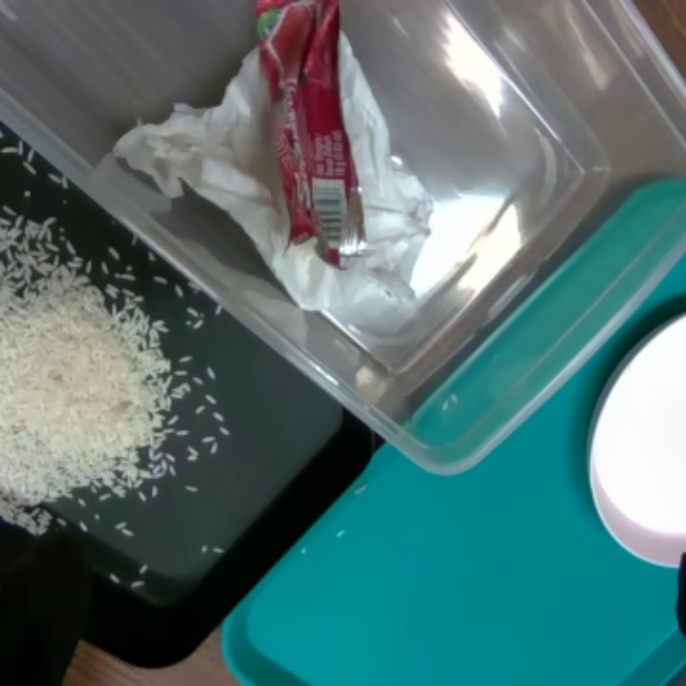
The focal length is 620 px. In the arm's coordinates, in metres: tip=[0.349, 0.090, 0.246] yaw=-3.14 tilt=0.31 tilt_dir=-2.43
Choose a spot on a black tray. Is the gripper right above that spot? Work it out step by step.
Black tray: pixel (260, 524)
Where the gripper would land: (280, 298)
Error right in the picture ≈ -0.015 m
Error up in the picture ≈ -0.139 m
Picture right, in the arm's axes = (cos(yaw), sin(yaw)) = (cos(-3.14), sin(-3.14)) = (-1.000, -0.002)
Picture up, in the arm's axes = (-sin(yaw), cos(yaw)) = (0.002, -1.000)
Move = error right × picture right + error up × picture up = -0.015 × (-1.000, -0.002) + (-0.139) × (0.002, -1.000) = (0.015, 0.139) m
Goal = tip + move = (0.349, 0.090) + (0.015, 0.139) = (0.364, 0.229) m
Length of the move = √(0.015² + 0.139²) = 0.140 m
Lined up (within 0.02 m)? 0.140 ≥ 0.02, so no
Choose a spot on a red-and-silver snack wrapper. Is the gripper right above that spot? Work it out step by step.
Red-and-silver snack wrapper: pixel (305, 132)
Where the gripper would land: (280, 298)
Error right in the picture ≈ 0.011 m
Error up in the picture ≈ 0.077 m
Picture right, in the arm's axes = (cos(yaw), sin(yaw)) = (cos(-3.14), sin(-3.14)) = (-1.000, -0.002)
Picture up, in the arm's axes = (-sin(yaw), cos(yaw)) = (0.002, -1.000)
Move = error right × picture right + error up × picture up = 0.011 × (-1.000, -0.002) + 0.077 × (0.002, -1.000) = (-0.011, -0.077) m
Goal = tip + move = (0.349, 0.090) + (-0.011, -0.077) = (0.338, 0.013) m
Length of the move = √((-0.011)² + (-0.077)²) = 0.078 m
Lined up (within 0.02 m)? 0.078 ≥ 0.02, so no
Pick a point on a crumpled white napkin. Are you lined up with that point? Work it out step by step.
Crumpled white napkin: pixel (275, 201)
Where the gripper would land: (280, 298)
Error right in the picture ≈ -0.003 m
Error up in the picture ≈ 0.048 m
Picture right, in the arm's axes = (cos(yaw), sin(yaw)) = (cos(-3.14), sin(-3.14)) = (-1.000, -0.002)
Picture up, in the arm's axes = (-sin(yaw), cos(yaw)) = (0.002, -1.000)
Move = error right × picture right + error up × picture up = -0.003 × (-1.000, -0.002) + 0.048 × (0.002, -1.000) = (0.003, -0.048) m
Goal = tip + move = (0.349, 0.090) + (0.003, -0.048) = (0.352, 0.042) m
Length of the move = √(0.003² + (-0.048)²) = 0.048 m
Lined up (within 0.02 m)? 0.048 ≥ 0.02, so no
